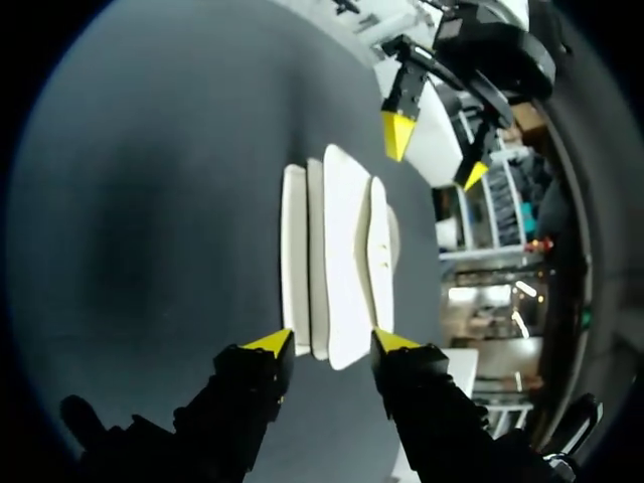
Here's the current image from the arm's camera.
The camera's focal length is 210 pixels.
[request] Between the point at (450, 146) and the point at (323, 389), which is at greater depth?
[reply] the point at (450, 146)
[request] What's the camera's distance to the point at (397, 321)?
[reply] 0.375 meters
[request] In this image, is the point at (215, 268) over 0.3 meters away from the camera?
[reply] no
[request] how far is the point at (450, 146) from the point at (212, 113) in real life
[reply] 0.520 meters
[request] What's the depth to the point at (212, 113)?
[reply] 0.149 meters
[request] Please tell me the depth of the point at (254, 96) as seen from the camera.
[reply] 0.185 meters
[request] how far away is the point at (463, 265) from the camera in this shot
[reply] 2.391 meters
